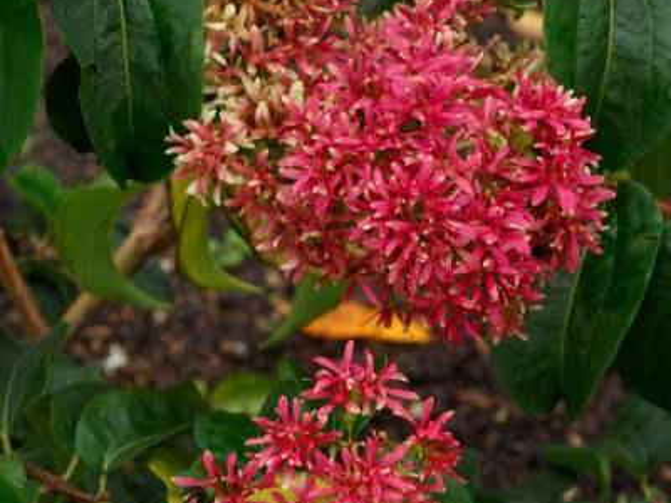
Question: What's farther from the viewpoint: the thin twig located at 133,245 or the green leaf located at 135,49? Use a full sentence.
Answer: Between the thin twig located at 133,245 and the green leaf located at 135,49, the greater distance from the camera belongs to the thin twig.

Question: Using depth, how far is the green leaf located at 135,49 from the thin twig located at 133,245? Answer in metres. Reply in plain English.
Answer: Straight-line distance, the green leaf located at 135,49 to the thin twig located at 133,245: 0.248m.

